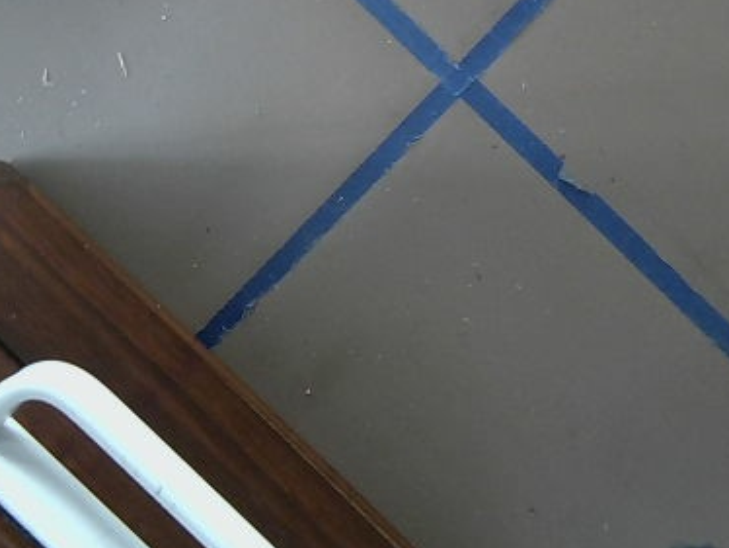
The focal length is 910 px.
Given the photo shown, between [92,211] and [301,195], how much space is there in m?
0.094

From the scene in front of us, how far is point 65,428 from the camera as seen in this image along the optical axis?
275 mm

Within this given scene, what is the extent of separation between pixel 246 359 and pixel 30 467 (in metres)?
0.158

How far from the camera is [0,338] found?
0.286 m

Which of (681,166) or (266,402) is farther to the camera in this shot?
(266,402)

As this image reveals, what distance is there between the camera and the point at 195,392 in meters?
0.358

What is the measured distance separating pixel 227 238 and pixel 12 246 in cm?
9.0

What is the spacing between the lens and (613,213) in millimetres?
364

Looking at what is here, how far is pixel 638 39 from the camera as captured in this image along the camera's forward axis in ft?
1.150

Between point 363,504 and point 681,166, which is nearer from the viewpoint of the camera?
point 681,166

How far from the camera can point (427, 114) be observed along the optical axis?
0.366 meters

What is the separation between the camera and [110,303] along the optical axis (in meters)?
0.362

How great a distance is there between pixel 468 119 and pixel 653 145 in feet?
0.236

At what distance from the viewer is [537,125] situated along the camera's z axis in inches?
14.22

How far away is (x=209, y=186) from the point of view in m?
0.383

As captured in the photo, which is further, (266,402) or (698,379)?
(266,402)

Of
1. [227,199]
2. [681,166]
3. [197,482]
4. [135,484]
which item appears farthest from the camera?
[227,199]

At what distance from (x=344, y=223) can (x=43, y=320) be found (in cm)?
12.9

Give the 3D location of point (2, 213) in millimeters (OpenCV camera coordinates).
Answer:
(-142, -24, 349)

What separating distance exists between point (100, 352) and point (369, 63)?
0.508 ft

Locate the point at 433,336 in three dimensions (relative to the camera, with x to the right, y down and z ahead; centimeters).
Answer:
(2.9, 2.6, 38.3)

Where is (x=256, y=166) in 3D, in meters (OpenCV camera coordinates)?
(-0.046, -0.045, 0.379)

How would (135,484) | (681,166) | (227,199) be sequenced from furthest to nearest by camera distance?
1. (227,199)
2. (681,166)
3. (135,484)
